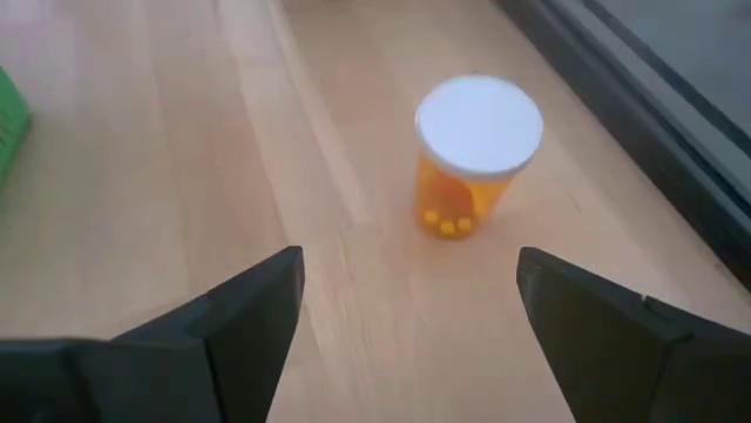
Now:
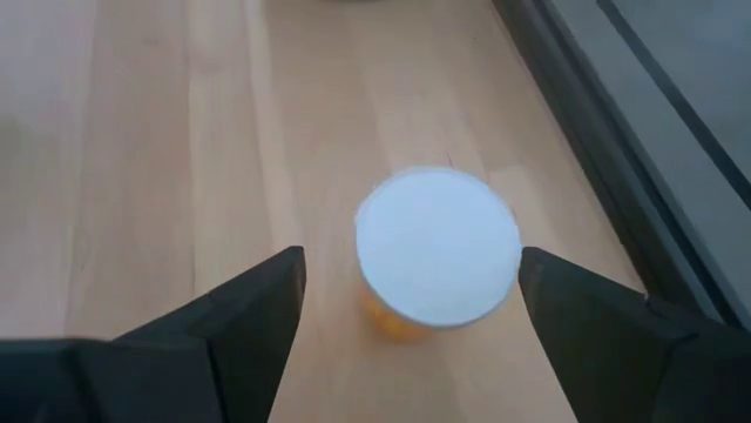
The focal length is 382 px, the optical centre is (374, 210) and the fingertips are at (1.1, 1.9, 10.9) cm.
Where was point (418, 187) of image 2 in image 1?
[458, 97]
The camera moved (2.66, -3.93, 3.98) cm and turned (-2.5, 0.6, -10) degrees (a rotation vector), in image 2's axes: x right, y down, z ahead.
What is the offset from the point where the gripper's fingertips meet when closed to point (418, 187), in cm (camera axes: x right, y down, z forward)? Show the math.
Match in image 1: (458, 97)
Lens distortion: small
Without the rotation = (458, 97) rotated by (2.5, -0.6, 10) degrees = (475, 95)
Parallax in y = 95 - 187 = -92 px
Pixels from centre = 95 - 210 = -115 px
Depth = (focal length * move down - pixels from centre * move ahead) / parallax = (382 * (-3.93) - (-115) * 3.98) / (-92) = (-1501.26 - (-457.7)) / (-92) = -1043.56 / (-92) = 11.3 cm
Right of the camera = (x - centre x) * depth / focal length = (418 - 374) * 11.3 / 382 = 1.3 cm
Down from the camera = (y - centre y) * depth / focal length = (187 - 210) * 11.3 / 382 = -0.7 cm
Offset = (right, down, depth) - fingertips = (1.3, -0.7, 11.3) - (1.1, 1.9, 10.9) = (0.2, -2.6, 0.4) cm
Would closing now pinch that exact spot? no
